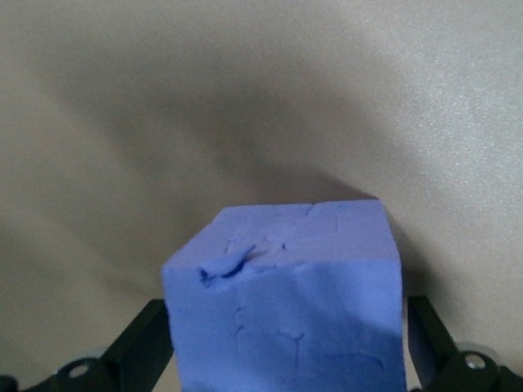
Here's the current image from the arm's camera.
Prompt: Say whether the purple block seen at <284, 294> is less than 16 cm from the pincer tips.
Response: Yes

